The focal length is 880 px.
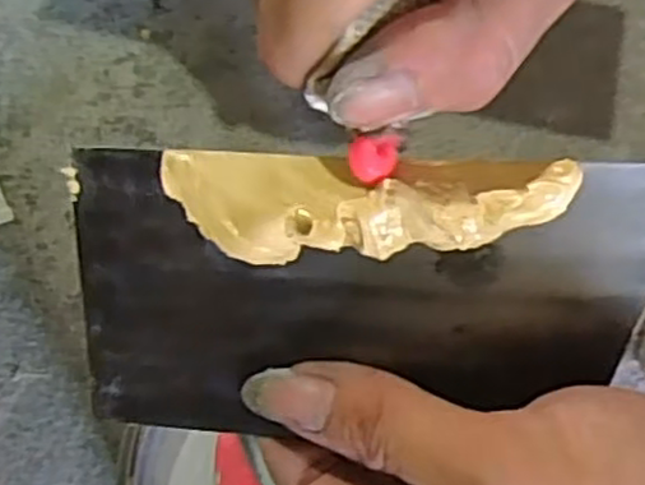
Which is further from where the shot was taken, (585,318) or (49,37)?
(49,37)

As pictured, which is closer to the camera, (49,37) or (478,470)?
(478,470)

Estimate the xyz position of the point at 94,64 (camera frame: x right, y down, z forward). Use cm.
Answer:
(-13.5, -10.5, 52.1)

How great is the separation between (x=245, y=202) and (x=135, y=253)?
0.037 m

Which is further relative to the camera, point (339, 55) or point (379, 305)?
point (379, 305)

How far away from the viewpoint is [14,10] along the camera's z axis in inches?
20.80

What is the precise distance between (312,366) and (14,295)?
30.9 cm

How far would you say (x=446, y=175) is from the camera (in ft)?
0.646

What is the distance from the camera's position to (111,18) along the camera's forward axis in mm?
532

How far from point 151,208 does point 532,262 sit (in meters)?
0.092

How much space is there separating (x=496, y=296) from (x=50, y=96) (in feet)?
1.239

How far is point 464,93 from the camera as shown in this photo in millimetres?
185

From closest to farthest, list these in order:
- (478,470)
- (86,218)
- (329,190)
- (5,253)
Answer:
(478,470)
(329,190)
(86,218)
(5,253)

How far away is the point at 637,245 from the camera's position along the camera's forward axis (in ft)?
0.652

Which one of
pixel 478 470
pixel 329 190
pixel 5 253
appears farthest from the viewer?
pixel 5 253

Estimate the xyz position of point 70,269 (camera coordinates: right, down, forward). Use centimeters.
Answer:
(-13.9, 1.5, 48.6)

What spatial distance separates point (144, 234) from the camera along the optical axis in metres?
0.219

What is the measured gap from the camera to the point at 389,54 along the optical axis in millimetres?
177

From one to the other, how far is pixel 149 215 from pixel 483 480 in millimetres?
101

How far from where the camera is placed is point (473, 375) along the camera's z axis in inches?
8.42

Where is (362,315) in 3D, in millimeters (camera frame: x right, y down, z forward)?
(10, 18, 215)

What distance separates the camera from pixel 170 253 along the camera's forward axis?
220mm
